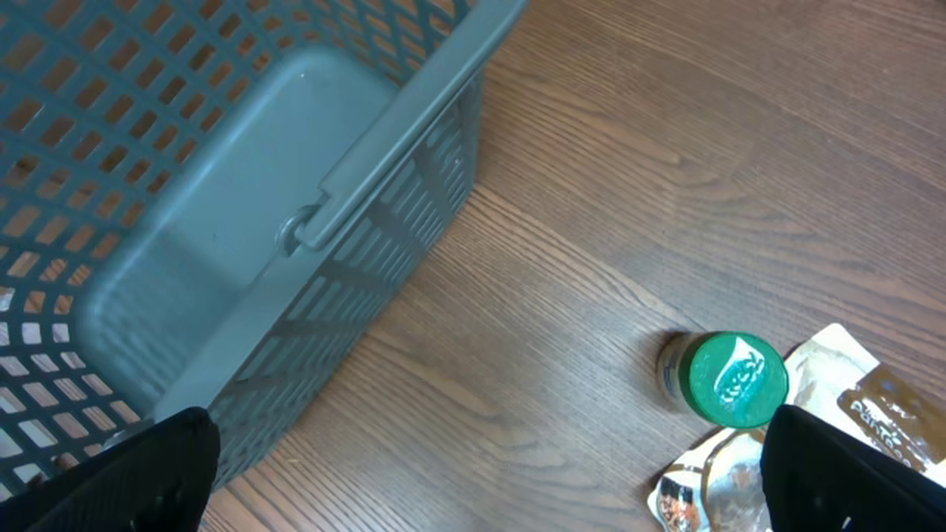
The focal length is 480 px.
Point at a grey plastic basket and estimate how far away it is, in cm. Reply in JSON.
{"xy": [238, 135], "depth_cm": 44.5}
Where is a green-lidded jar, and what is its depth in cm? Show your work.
Position in the image: (720, 368)
Opposite edges: (722, 333), (722, 424)
Size in the image = 424 - 333 = 91 px
True size ≈ 6.1 cm
Depth = focal length · true size / size in the image = 480 · 6.1 / 91 = 32.2 cm
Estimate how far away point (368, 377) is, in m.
0.43
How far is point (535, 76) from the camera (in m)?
0.47
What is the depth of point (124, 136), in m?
0.37
